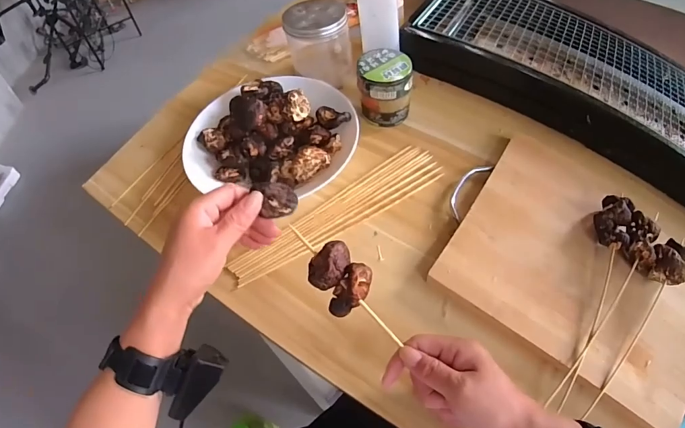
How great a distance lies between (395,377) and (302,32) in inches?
15.43

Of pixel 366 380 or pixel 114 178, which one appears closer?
pixel 366 380

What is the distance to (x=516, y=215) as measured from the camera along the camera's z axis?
1.269 feet

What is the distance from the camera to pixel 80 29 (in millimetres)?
1990

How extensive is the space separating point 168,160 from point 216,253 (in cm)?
24.9

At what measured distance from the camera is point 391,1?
1.451 ft

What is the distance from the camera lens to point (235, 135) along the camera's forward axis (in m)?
0.46

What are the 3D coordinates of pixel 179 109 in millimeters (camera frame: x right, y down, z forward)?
(-228, -151, 544)

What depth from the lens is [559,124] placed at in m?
0.45

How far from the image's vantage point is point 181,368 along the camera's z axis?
297 millimetres

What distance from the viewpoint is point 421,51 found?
506 millimetres

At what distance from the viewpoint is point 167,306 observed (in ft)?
0.91

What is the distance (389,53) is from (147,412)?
1.456 feet

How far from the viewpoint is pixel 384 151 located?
0.47m

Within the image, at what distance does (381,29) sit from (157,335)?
1.348ft

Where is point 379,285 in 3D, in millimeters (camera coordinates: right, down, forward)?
(35, 65, 376)

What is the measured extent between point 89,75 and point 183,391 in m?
2.23

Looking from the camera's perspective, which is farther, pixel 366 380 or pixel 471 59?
pixel 471 59

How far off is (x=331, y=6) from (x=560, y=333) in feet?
1.45

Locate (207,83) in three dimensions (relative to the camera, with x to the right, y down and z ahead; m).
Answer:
(-0.194, -0.195, 0.566)
